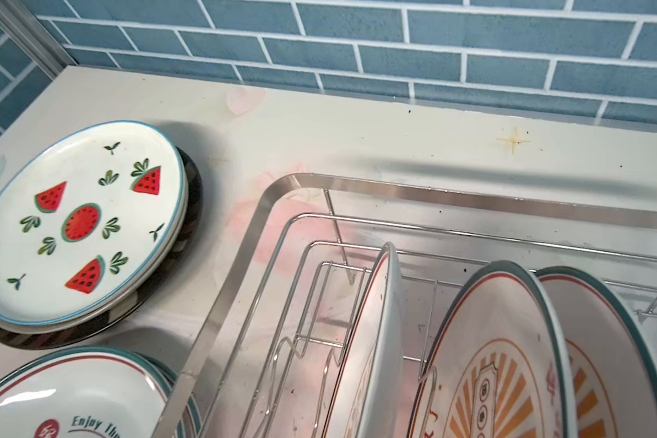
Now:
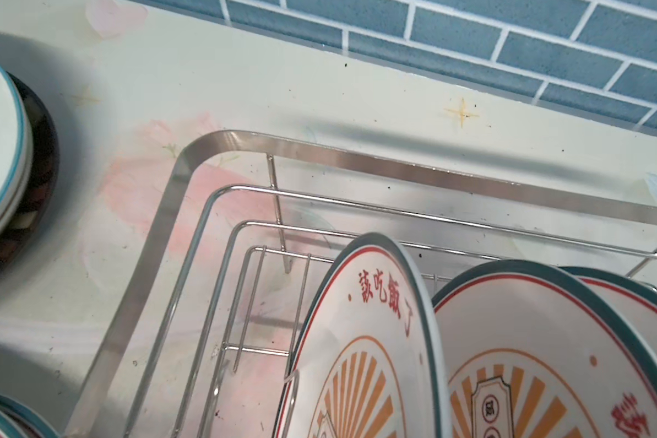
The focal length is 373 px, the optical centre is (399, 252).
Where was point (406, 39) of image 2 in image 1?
[462, 82]
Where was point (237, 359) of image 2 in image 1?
[305, 346]
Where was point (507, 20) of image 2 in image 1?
[553, 52]
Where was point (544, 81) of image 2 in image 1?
[603, 100]
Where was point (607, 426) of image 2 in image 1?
[543, 391]
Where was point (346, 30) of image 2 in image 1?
[412, 82]
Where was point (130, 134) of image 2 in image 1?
[248, 182]
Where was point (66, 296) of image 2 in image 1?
[202, 298]
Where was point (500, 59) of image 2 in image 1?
[553, 87]
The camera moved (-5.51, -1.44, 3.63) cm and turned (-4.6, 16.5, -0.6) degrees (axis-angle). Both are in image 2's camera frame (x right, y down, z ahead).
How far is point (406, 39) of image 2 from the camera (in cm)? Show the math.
Same point in image 1: (462, 82)
Lens distortion: small, but non-square pixels can throw off triangulation
Estimated depth ≈ 38.2 cm
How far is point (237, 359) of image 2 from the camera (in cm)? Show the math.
Same point in image 1: (305, 346)
Lens distortion: small, but non-square pixels can throw off triangulation
Estimated depth ≈ 24.7 cm
